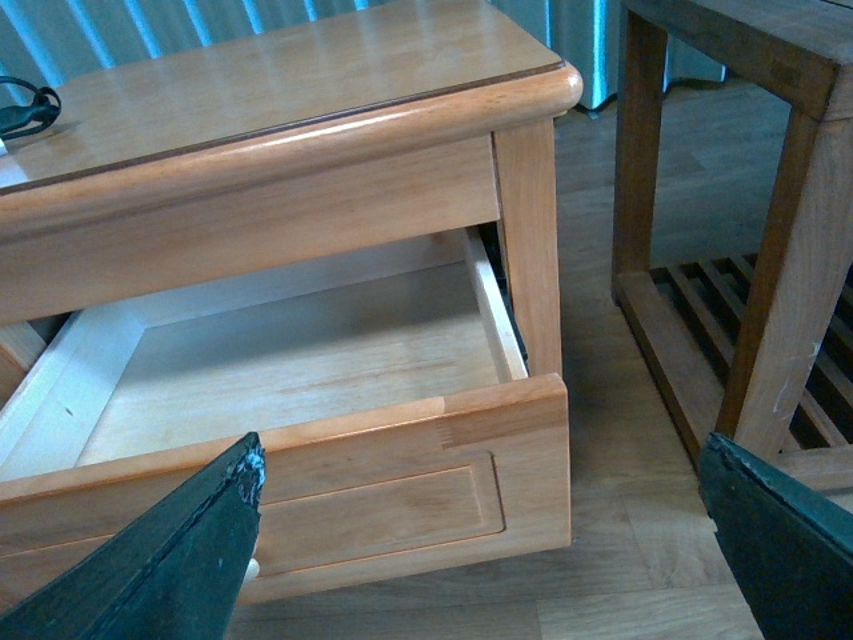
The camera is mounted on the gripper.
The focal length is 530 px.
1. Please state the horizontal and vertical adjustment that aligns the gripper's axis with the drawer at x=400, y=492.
left 0.9 in, down 5.6 in
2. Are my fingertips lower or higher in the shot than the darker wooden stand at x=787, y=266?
lower
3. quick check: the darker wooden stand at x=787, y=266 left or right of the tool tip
right
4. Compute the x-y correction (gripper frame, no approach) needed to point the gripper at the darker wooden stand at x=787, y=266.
right 9.9 in, down 3.3 in
